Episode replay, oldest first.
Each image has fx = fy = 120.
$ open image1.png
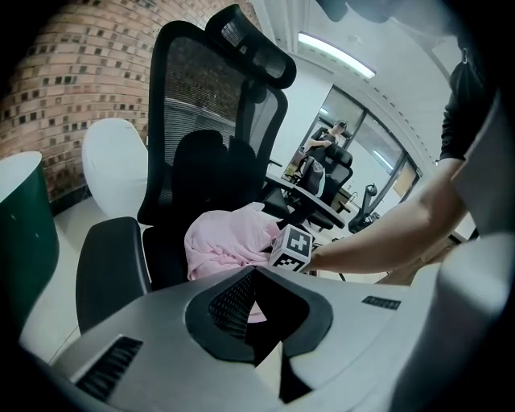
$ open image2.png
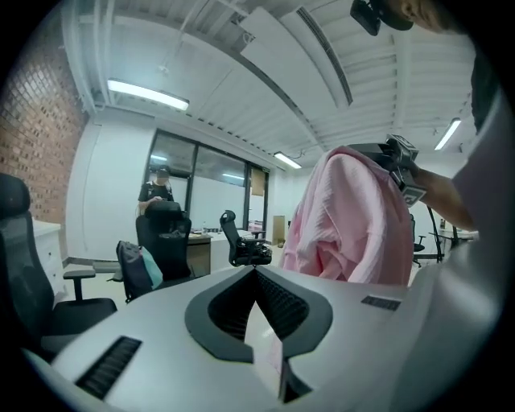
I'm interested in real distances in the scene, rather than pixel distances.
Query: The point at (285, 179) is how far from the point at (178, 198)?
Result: 370.9 centimeters
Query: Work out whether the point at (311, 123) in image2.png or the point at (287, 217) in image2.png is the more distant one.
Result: the point at (287, 217) in image2.png
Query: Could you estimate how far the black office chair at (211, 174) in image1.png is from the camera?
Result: 37.2 centimeters
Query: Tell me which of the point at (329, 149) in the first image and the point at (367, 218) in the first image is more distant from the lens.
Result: the point at (367, 218) in the first image
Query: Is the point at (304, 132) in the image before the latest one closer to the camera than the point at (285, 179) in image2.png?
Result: yes
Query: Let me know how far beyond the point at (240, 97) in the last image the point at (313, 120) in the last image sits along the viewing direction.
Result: 44.7 centimeters
